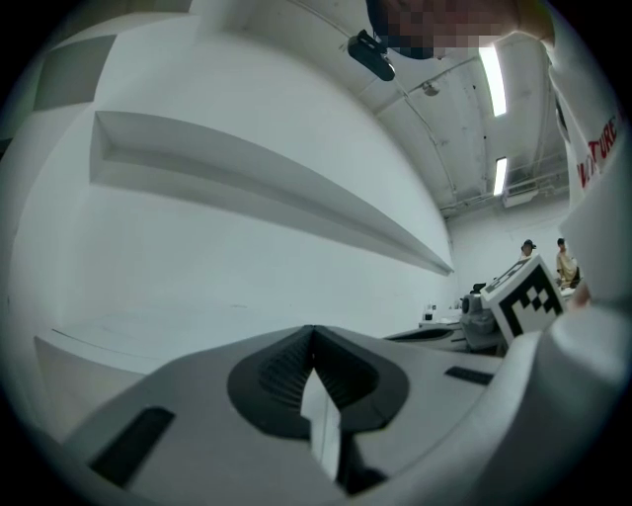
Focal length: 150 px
I'm trying to figure out if the point at (363,241) or the point at (264,311) is closer to the camera. Which? the point at (264,311)
For the point at (384,142) and the point at (277,200), which is farther from the camera? the point at (384,142)
Less than 1000 millimetres from the camera: is that where the point at (366,204) is? yes
Is the separation between the point at (420,131) and the camera under 900 millimetres? no
